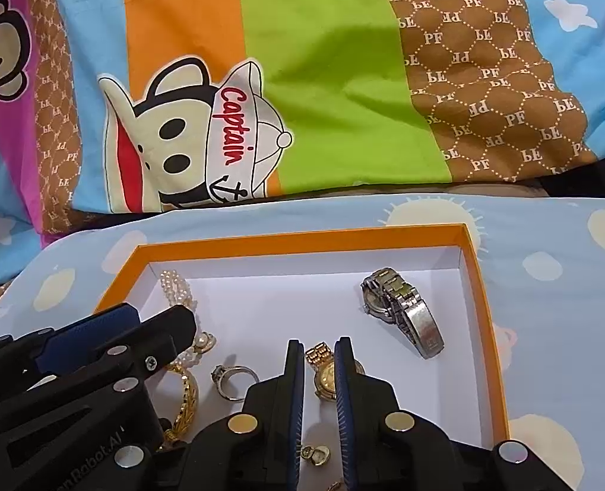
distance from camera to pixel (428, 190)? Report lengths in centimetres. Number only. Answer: 31.0
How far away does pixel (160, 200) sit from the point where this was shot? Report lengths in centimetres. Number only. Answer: 36.8
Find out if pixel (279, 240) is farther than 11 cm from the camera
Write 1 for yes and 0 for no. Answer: 1
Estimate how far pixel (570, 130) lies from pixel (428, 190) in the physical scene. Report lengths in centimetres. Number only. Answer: 14.0
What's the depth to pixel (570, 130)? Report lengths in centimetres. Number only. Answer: 23.1
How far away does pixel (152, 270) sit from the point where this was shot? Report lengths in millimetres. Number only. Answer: 240
